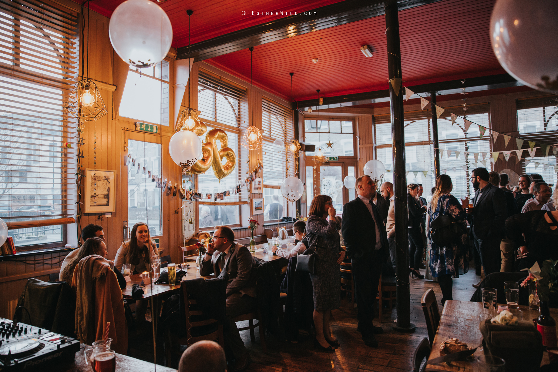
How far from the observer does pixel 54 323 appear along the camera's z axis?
2539 mm

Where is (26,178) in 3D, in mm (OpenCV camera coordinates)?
(-2929, -84, 3873)

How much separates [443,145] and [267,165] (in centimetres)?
551

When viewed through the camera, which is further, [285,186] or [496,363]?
[285,186]

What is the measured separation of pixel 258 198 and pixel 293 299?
4.33 meters

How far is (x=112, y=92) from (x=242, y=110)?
3.31 m

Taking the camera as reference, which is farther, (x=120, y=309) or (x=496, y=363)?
(x=120, y=309)

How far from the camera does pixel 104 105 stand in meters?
4.52

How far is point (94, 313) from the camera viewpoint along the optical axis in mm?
2586

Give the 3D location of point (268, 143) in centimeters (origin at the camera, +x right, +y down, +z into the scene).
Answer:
(-26, -106, 843)

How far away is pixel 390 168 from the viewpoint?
10461mm

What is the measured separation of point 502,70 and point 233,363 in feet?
26.1

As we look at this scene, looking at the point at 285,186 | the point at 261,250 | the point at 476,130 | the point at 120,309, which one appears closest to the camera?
the point at 120,309

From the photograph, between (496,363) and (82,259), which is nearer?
(496,363)

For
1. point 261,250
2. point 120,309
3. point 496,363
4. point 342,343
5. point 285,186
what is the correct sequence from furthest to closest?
point 285,186, point 261,250, point 342,343, point 120,309, point 496,363

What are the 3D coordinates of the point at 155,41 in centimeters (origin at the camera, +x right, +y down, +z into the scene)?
(-71, -83, 193)

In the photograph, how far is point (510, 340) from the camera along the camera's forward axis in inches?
53.6

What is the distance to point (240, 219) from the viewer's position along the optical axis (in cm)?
745

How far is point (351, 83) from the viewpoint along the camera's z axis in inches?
325

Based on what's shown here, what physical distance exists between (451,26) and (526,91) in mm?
5077

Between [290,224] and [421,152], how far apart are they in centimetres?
467

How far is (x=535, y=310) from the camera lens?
6.97 ft

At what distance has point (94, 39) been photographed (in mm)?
4504
